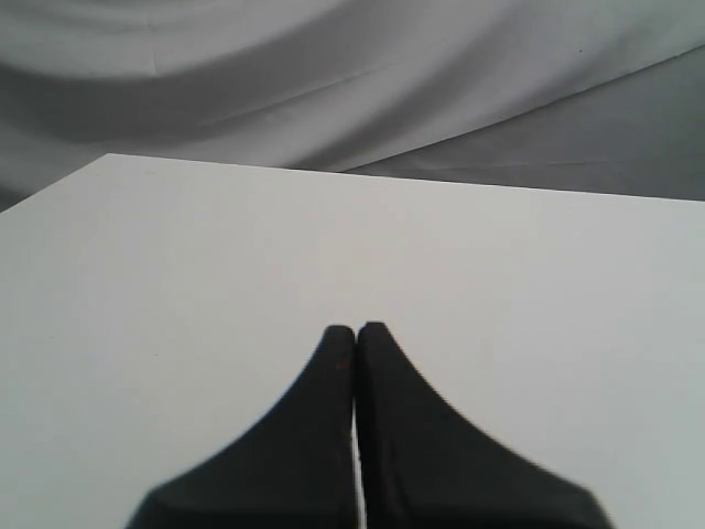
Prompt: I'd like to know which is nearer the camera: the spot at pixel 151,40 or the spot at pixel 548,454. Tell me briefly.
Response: Closer: the spot at pixel 548,454

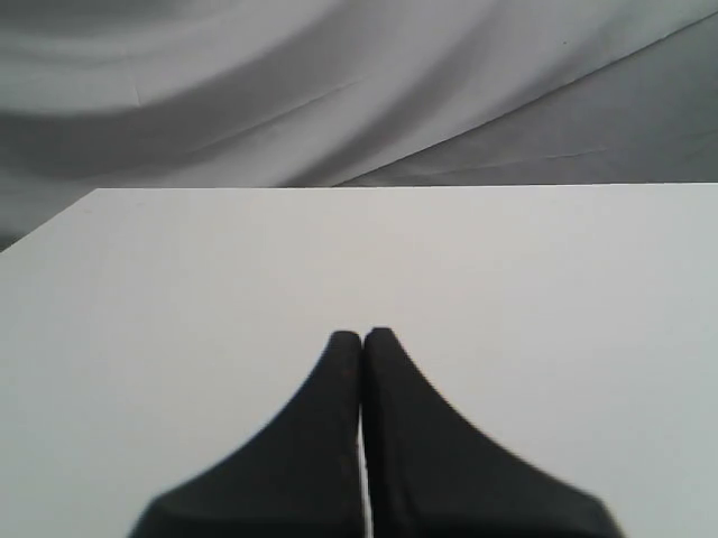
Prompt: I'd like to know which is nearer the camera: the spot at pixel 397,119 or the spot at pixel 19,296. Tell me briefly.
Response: Closer: the spot at pixel 19,296

